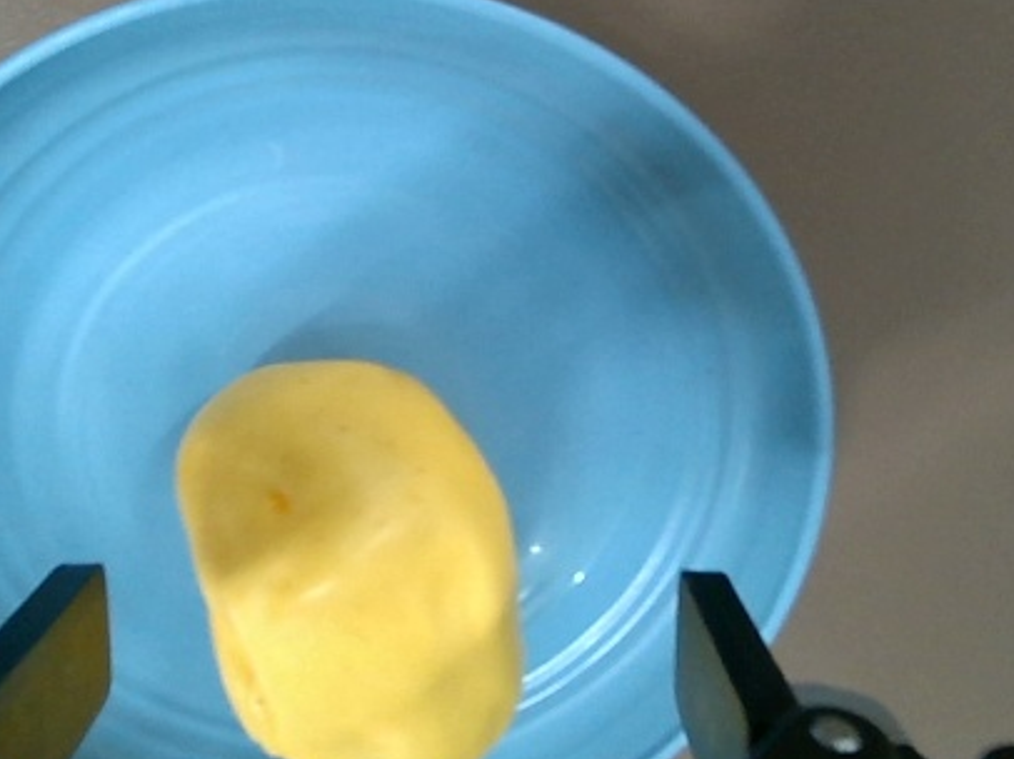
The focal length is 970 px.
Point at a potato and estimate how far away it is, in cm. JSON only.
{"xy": [355, 572], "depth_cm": 17.3}
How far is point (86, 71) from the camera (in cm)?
17.0
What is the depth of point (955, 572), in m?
0.24
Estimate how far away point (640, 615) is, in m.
0.22
